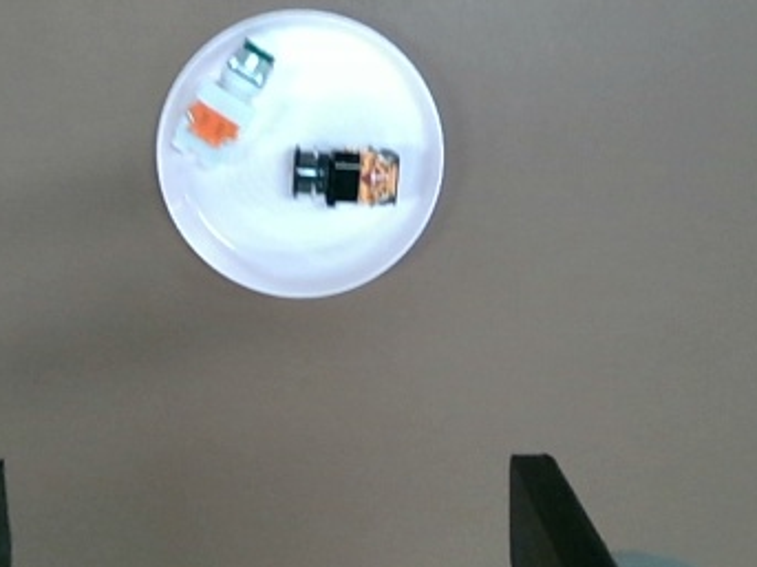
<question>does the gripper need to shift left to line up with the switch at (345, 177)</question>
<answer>No</answer>
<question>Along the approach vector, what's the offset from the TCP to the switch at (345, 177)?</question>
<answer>Around 385 millimetres</answer>
